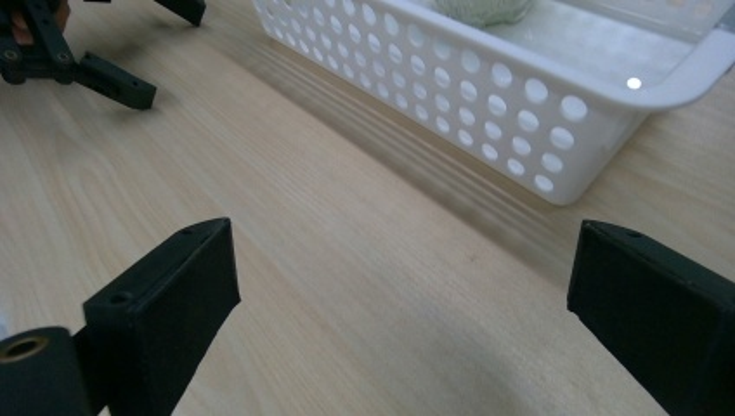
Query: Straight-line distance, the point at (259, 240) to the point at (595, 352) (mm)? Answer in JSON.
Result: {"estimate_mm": 153}
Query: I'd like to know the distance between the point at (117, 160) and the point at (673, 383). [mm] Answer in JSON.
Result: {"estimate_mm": 275}
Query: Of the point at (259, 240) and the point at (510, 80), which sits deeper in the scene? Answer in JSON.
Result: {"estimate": "point at (259, 240)"}
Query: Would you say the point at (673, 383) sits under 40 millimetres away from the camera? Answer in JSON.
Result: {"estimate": false}
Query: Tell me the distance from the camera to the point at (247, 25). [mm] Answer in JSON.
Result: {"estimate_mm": 296}
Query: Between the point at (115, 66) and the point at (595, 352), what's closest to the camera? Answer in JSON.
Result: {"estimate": "point at (595, 352)"}
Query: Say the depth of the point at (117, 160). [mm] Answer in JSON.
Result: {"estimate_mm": 233}
